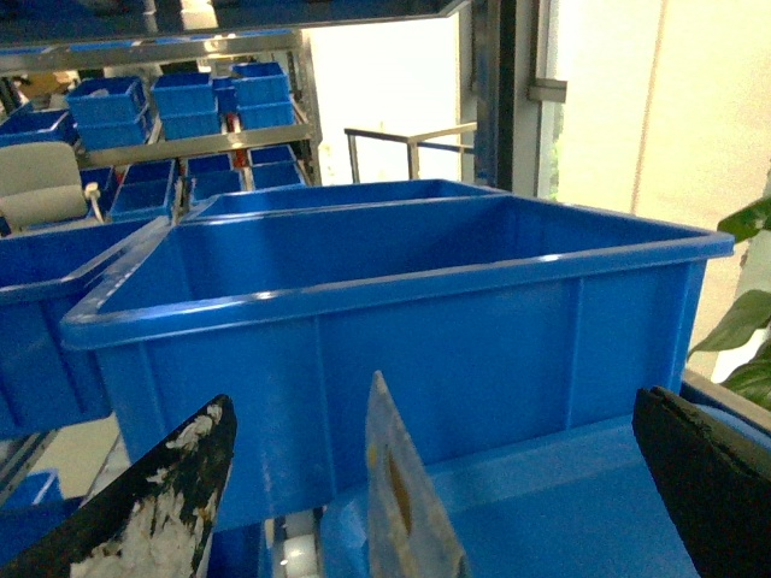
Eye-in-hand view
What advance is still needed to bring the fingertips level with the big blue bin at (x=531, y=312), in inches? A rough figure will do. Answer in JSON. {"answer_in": 9}
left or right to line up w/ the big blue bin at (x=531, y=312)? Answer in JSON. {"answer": "right"}
